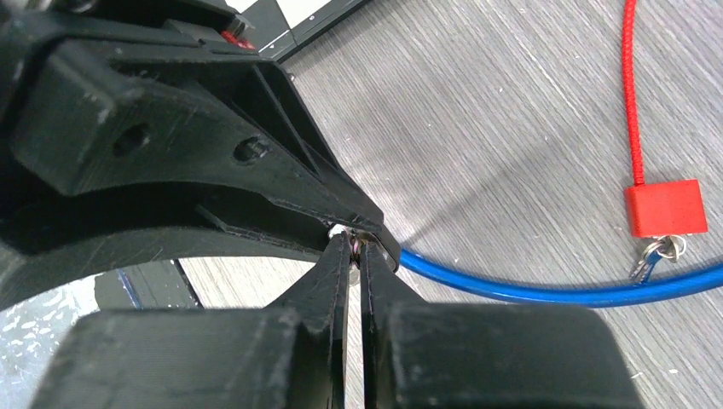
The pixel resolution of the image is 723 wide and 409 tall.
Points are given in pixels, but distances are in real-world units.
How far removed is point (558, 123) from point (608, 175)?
0.045m

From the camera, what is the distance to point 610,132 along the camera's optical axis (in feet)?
0.763

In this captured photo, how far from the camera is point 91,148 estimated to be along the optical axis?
5.8cm

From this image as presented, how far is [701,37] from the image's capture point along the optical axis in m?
0.217

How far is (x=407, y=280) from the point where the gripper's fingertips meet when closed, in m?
0.136

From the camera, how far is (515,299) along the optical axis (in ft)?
0.806

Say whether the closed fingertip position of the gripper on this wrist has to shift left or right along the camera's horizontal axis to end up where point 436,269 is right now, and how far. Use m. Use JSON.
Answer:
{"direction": "right", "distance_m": 0.055}

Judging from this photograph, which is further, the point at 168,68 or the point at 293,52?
the point at 293,52

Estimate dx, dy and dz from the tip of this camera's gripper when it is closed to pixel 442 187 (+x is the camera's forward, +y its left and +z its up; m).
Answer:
(0.116, -0.060, 0.030)

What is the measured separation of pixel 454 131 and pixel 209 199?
0.627 feet

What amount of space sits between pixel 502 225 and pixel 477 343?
0.237 m

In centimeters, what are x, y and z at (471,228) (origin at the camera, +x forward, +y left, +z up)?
(26.0, -7.6, -1.6)

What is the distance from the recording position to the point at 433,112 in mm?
265

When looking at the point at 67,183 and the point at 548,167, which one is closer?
the point at 67,183

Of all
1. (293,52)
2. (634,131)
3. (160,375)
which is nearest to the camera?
(160,375)

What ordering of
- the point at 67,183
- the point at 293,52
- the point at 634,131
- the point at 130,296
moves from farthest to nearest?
the point at 130,296 > the point at 293,52 > the point at 634,131 > the point at 67,183

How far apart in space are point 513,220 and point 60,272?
241 millimetres

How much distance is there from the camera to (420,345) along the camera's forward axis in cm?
3.3

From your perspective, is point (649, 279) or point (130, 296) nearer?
point (649, 279)

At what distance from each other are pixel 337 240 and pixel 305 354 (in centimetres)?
9.6

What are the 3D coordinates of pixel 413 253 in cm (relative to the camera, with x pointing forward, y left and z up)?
(26.9, -3.6, -3.5)

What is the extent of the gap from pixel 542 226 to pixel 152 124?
0.242 m

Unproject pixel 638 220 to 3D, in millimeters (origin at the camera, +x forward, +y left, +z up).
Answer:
(215, -162, -9)

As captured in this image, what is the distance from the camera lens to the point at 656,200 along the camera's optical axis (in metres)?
0.211

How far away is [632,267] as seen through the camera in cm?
23.2

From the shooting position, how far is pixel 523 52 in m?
0.246

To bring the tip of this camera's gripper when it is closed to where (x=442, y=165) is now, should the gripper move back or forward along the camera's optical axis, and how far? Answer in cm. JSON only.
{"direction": "forward", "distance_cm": 11.5}
